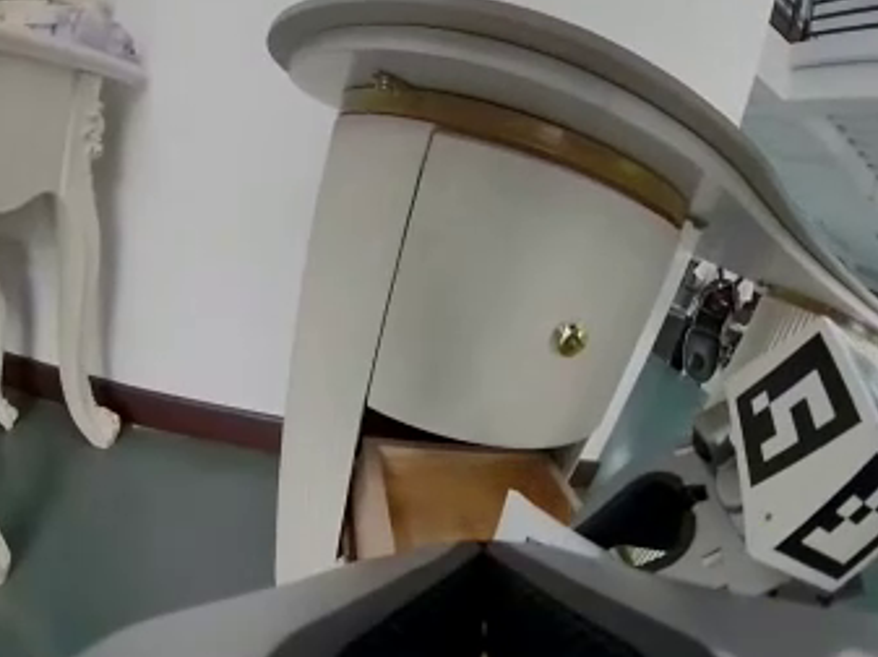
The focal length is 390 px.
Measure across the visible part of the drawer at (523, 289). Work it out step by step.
Real size ≈ 21.7 cm
Edges: (477, 441), (561, 167)
Size in pixels = sqrt((561 - 477)^2 + (441 - 167)^2) = 287 px
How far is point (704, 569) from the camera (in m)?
0.15
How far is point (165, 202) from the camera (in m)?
0.60
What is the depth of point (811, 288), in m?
0.46
